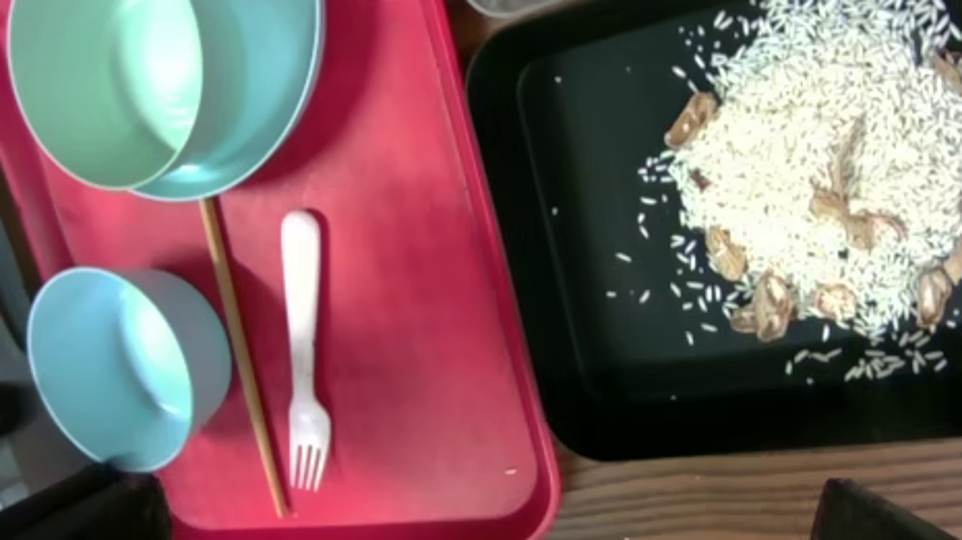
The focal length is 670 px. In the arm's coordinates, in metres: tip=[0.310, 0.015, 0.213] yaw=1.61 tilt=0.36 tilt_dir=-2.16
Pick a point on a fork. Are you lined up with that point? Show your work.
Fork: at (301, 234)
Spot straight below the gripper: (638, 240)
Gap right in the picture: about -0.172 m
Gap up in the picture: about -0.007 m
Picture right, in the arm's axes = (cos(yaw), sin(yaw)) = (cos(1.61), sin(1.61)) = (-0.039, 0.999)
Picture up, in the arm's axes = (-sin(yaw), cos(yaw)) = (-0.999, -0.039)
Move = gap right * picture right + gap up * picture up = -0.172 * (-0.039, 0.999) + (-0.007) * (-0.999, -0.039) = (0.014, -0.172) m
New position = tip + move = (0.310, 0.015) + (0.014, -0.172) = (0.324, -0.157) m
Length of the move = sqrt(0.014^2 + (-0.172)^2) = 0.173 m
Lined up (within 0.02 m)? 0.173 >= 0.02, so no
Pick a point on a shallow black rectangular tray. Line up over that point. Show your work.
Shallow black rectangular tray: at (576, 92)
Spot straight below the gripper: (638, 240)
Gap right in the picture: about -0.030 m
Gap up in the picture: about 0.064 m
Picture right, in the arm's axes = (cos(yaw), sin(yaw)) = (cos(1.61), sin(1.61)) = (-0.039, 0.999)
Picture up, in the arm's axes = (-sin(yaw), cos(yaw)) = (-0.999, -0.039)
Move = gap right * picture right + gap up * picture up = -0.030 * (-0.039, 0.999) + 0.064 * (-0.999, -0.039) = (-0.063, -0.032) m
New position = tip + move = (0.310, 0.015) + (-0.063, -0.032) = (0.247, -0.017) m
Length of the move = sqrt((-0.063)^2 + (-0.032)^2) = 0.071 m
Lined up to begin with (within 0.02 m)? 0.071 >= 0.02, so no
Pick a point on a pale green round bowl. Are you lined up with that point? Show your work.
Pale green round bowl: at (104, 19)
Spot straight below the gripper: (638, 240)
Gap right in the picture: about -0.278 m
Gap up in the picture: about 0.104 m
Picture right, in the arm's axes = (cos(yaw), sin(yaw)) = (cos(1.61), sin(1.61)) = (-0.039, 0.999)
Picture up, in the arm's axes = (-sin(yaw), cos(yaw)) = (-0.999, -0.039)
Move = gap right * picture right + gap up * picture up = -0.278 * (-0.039, 0.999) + 0.104 * (-0.999, -0.039) = (-0.093, -0.282) m
New position = tip + move = (0.310, 0.015) + (-0.093, -0.282) = (0.217, -0.267) m
Length of the move = sqrt((-0.093)^2 + (-0.282)^2) = 0.297 m
Lined up (within 0.02 m)? 0.297 >= 0.02, so no
